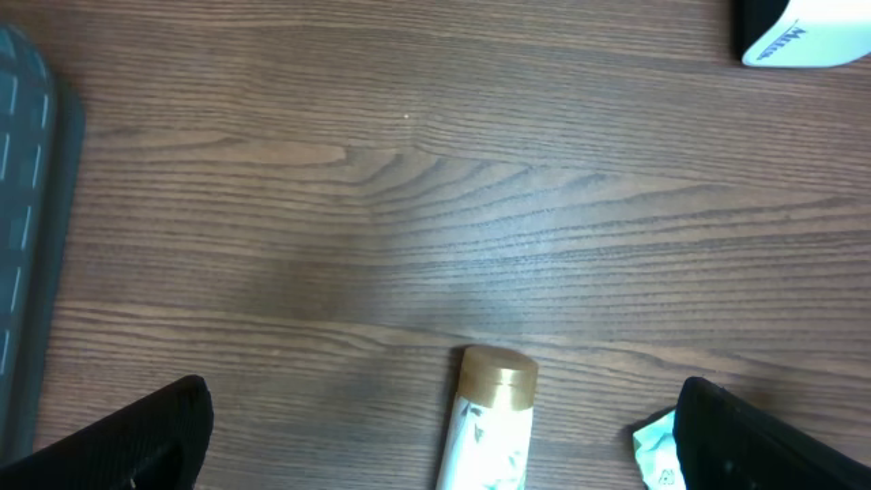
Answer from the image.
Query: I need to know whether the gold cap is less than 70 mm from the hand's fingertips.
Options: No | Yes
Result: No
